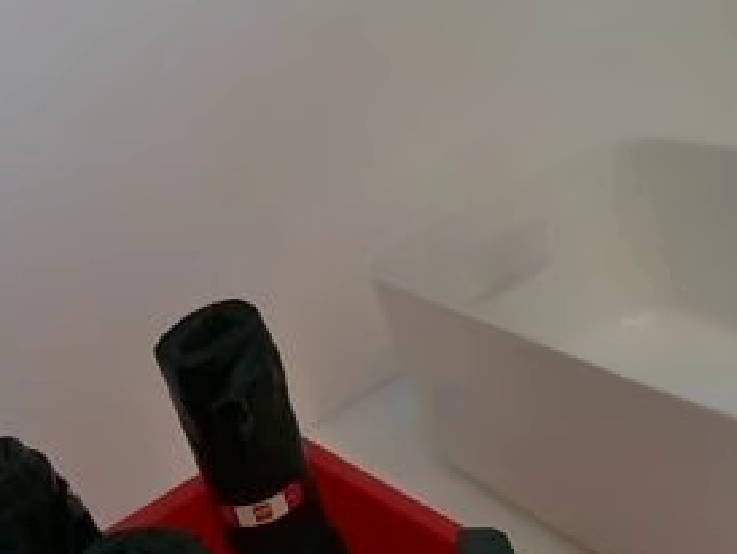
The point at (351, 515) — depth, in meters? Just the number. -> 0.462
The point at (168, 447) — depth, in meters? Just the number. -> 0.582
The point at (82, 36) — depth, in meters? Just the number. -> 0.502
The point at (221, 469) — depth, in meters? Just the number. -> 0.406
